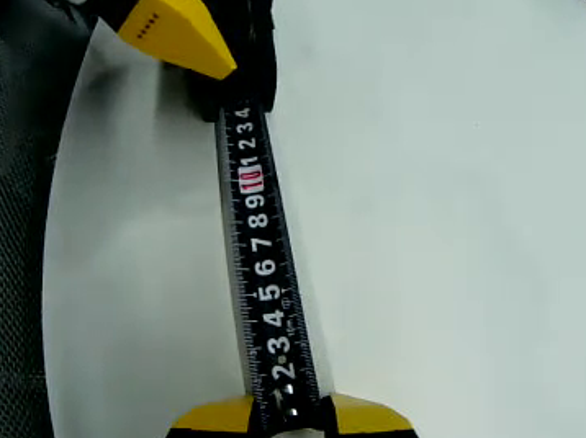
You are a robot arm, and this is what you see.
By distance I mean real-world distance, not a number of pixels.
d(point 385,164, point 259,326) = 97 millimeters
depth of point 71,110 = 190 millimeters
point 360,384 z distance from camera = 126 millimeters
